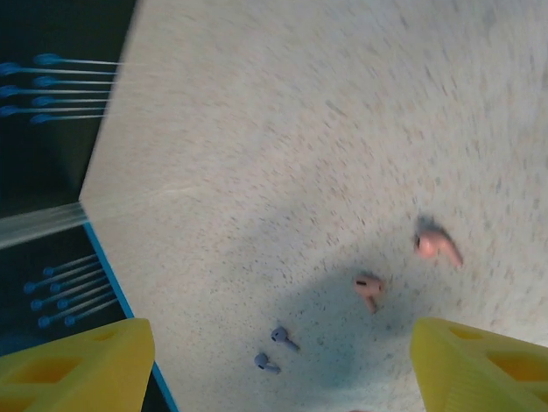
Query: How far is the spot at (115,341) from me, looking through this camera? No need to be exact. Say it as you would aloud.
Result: eight centimetres
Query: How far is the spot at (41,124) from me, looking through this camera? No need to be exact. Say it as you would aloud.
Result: forty-nine centimetres
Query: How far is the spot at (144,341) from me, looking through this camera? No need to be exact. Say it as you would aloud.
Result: nine centimetres
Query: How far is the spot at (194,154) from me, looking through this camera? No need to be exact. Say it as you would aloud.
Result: thirty-nine centimetres
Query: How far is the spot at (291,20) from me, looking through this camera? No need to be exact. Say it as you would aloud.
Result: twenty-six centimetres
